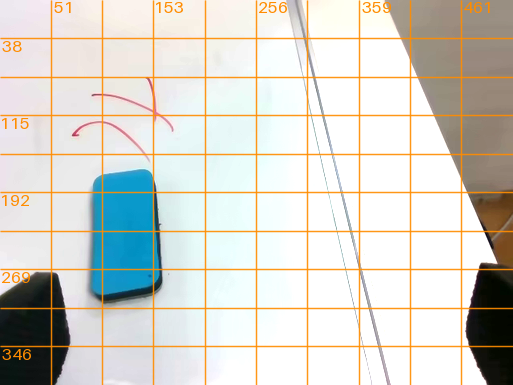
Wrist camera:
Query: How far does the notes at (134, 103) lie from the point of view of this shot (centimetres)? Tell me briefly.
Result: 52.6 centimetres from the camera.
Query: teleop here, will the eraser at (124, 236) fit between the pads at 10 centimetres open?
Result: yep
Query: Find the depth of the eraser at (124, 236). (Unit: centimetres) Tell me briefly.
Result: Maybe 39.7 centimetres.
